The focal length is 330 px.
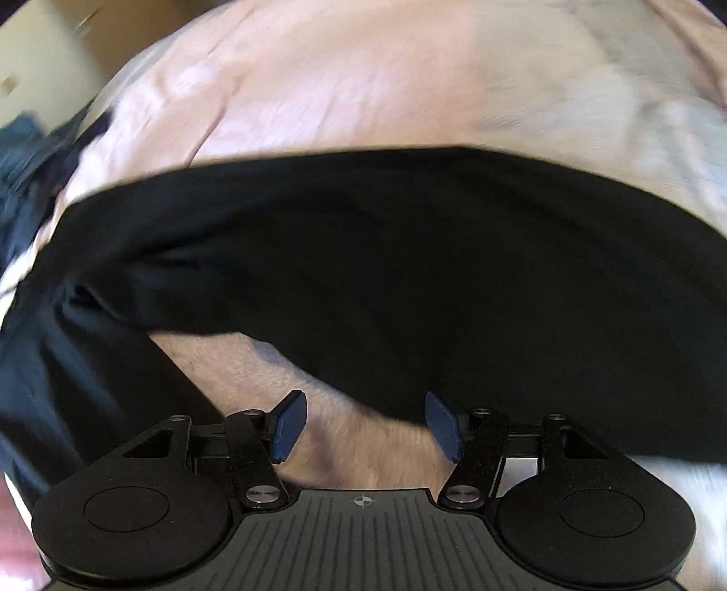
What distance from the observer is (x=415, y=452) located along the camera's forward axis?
0.169 meters

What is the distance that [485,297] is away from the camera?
7.25 inches

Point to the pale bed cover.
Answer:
[346,90]

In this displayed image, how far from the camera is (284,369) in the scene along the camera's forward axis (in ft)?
0.646

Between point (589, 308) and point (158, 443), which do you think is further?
point (589, 308)

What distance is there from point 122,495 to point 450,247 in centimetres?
19.7

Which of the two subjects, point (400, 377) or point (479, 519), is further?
point (400, 377)

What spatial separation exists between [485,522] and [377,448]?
13.2 centimetres

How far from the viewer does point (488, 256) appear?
0.190 meters

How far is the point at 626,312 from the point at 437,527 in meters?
0.192

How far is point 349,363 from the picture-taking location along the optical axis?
18.8cm

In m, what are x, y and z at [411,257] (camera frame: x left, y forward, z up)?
(-0.032, 0.200, 0.035)

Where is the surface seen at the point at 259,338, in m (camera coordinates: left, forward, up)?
(0.061, 0.204, -0.014)

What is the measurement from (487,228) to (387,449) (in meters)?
0.144

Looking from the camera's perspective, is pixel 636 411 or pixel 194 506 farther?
pixel 636 411

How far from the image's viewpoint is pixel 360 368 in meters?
0.186

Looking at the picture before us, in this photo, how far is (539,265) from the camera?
0.181 meters

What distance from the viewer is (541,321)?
17.2cm
